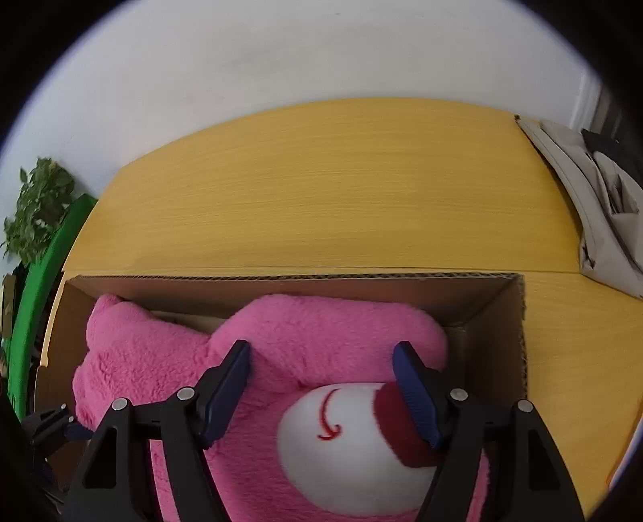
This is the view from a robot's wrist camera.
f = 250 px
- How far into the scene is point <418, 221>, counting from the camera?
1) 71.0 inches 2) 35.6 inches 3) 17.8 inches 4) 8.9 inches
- 4) 8.9 inches
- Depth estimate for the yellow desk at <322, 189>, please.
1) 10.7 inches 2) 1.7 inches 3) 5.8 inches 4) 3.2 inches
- 1) 10.7 inches
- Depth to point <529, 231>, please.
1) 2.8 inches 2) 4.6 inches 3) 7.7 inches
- 3) 7.7 inches
